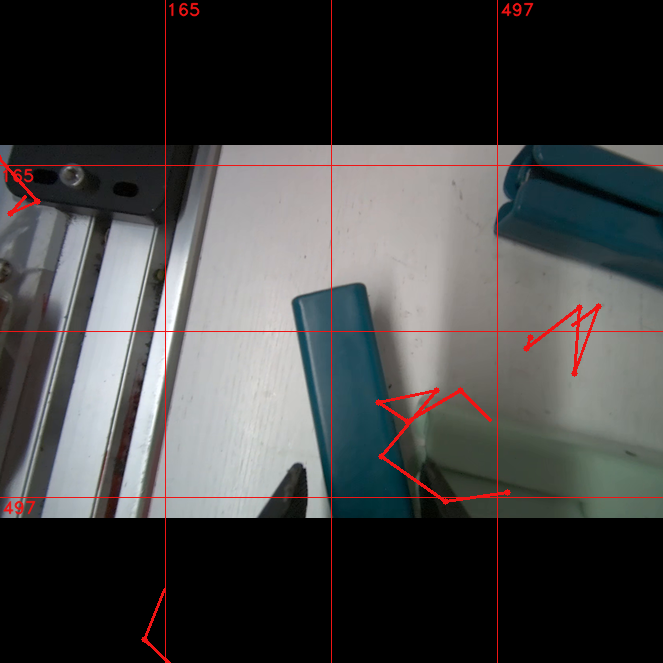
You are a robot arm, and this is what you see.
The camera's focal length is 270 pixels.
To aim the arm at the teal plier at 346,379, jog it 0.2 inches to the left and 1.4 inches up.
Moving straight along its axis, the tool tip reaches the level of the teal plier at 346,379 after 0.3 inches.
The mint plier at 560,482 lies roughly 2.6 inches from the fingertips.
